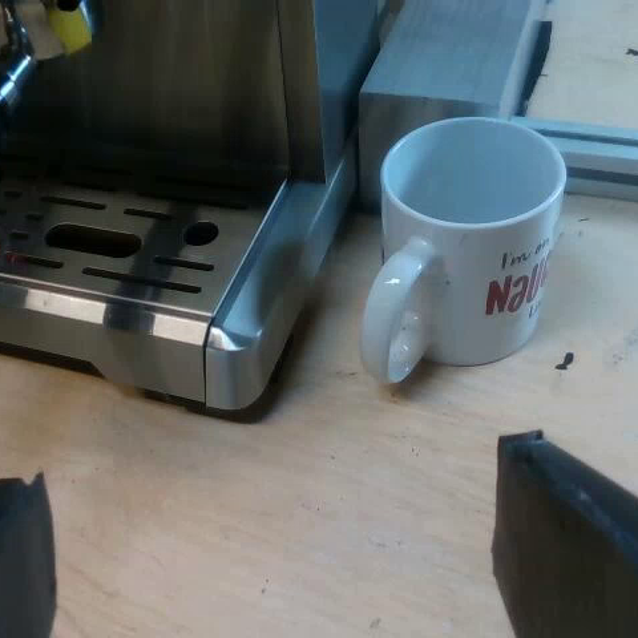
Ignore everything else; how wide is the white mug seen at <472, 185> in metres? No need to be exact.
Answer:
0.07 m
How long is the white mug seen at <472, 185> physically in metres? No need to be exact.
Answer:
0.12 m
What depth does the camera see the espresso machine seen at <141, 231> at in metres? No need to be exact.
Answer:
0.43 m
